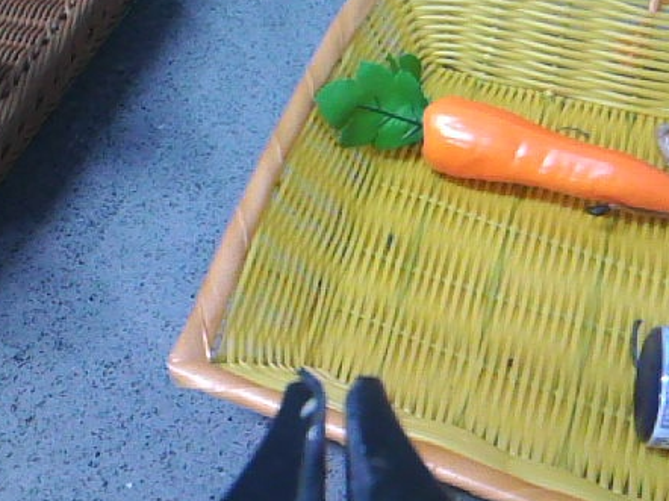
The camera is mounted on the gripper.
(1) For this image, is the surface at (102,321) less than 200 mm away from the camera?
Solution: no
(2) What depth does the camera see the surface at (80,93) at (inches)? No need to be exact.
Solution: Approximately 19 in.
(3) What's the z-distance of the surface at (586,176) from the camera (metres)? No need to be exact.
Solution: Approximately 0.36 m.
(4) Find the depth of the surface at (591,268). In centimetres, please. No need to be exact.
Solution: 37 cm.
